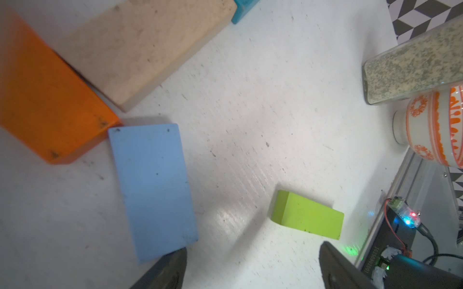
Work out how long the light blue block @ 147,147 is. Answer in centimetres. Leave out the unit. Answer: 5.9
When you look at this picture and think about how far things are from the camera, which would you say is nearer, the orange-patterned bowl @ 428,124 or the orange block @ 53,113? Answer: orange block
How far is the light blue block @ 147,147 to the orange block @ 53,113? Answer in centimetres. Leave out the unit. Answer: 3.2
